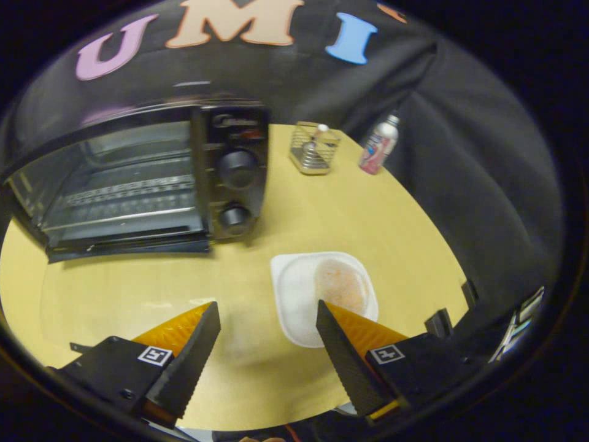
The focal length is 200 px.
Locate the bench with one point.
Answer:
(121,294)

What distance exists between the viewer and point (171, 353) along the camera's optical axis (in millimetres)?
57

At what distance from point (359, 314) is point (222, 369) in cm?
18.8

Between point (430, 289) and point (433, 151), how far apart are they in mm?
580

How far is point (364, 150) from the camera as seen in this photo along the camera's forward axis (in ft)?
1.581

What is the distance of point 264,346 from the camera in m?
0.183

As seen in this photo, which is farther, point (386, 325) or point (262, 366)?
point (386, 325)

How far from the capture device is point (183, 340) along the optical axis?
0.245 ft

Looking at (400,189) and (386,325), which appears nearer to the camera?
(386,325)

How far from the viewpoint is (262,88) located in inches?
18.39

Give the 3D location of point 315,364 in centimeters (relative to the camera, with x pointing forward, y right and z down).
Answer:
(17.9, 3.2, 19.5)

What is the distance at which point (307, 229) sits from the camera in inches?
12.45

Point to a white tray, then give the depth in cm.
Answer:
(297,288), 23.8 cm

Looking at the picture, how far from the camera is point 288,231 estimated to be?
306 mm

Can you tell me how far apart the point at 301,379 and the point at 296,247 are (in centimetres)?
20.8

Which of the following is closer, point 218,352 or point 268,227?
point 218,352

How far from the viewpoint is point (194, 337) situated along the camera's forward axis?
80mm

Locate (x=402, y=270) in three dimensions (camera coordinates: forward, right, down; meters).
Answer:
(0.309, 0.194, 0.096)

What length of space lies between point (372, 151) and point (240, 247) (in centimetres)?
41.8
